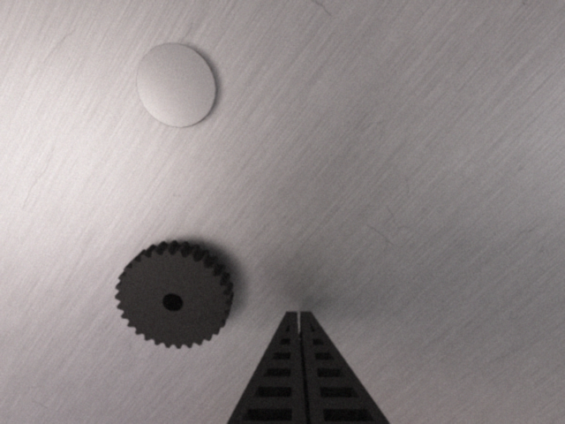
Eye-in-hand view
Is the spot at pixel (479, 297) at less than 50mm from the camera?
no
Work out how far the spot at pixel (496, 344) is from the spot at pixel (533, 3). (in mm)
117
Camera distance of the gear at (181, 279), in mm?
107
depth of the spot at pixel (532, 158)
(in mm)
102
